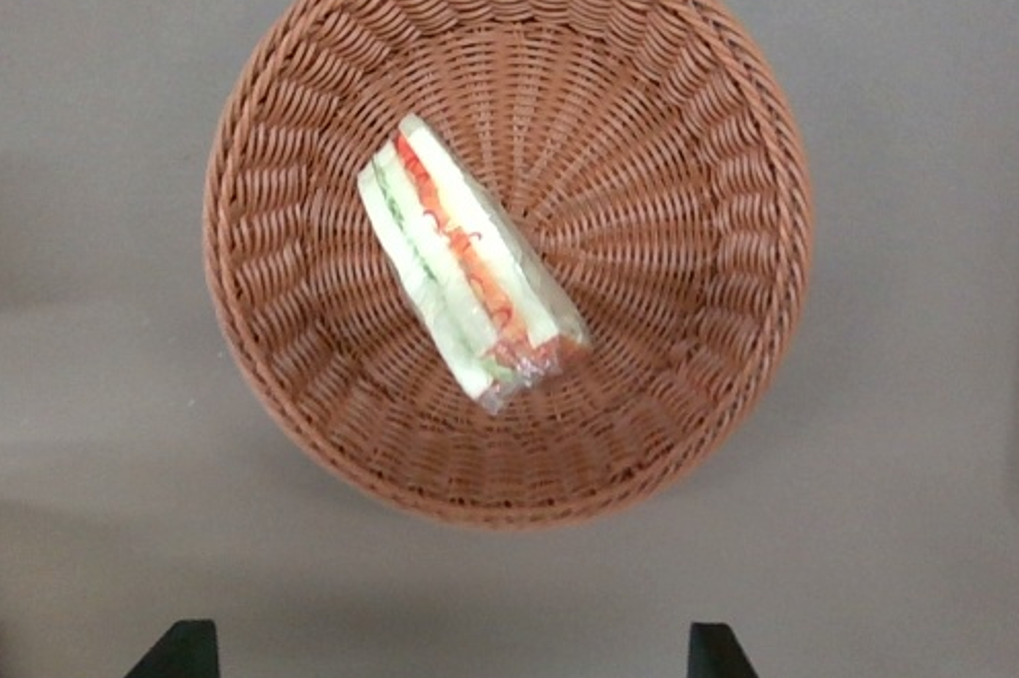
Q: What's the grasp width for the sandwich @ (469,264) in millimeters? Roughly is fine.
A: 55
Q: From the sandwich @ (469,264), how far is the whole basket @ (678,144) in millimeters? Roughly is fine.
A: 140
